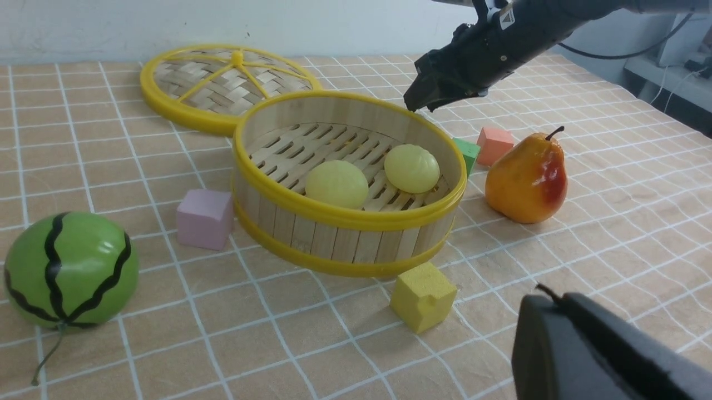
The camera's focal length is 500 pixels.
Q: Camera-frame coordinates of the round green melon (x right, y down, z forward), in cm?
A: (-16.6, 3.1, 29.4)
